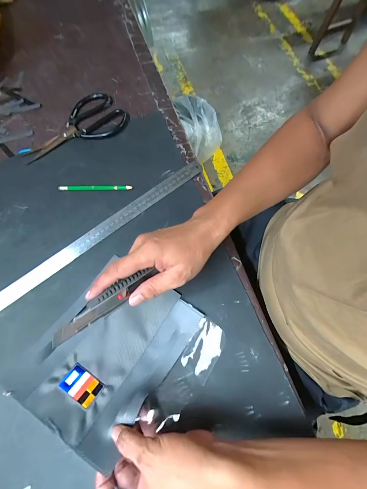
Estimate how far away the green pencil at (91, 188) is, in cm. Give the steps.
Edges: (57, 188), (133, 187)
Actual size across the view ≈ 14.0 cm
Size in the image = √((133 − 57)² + (188 − 187)²) = 76 px
Focal length ≈ 230 px
Distance = focal length × actual size / size in the image = 230 × 14.0 / 76 = 42.4 cm
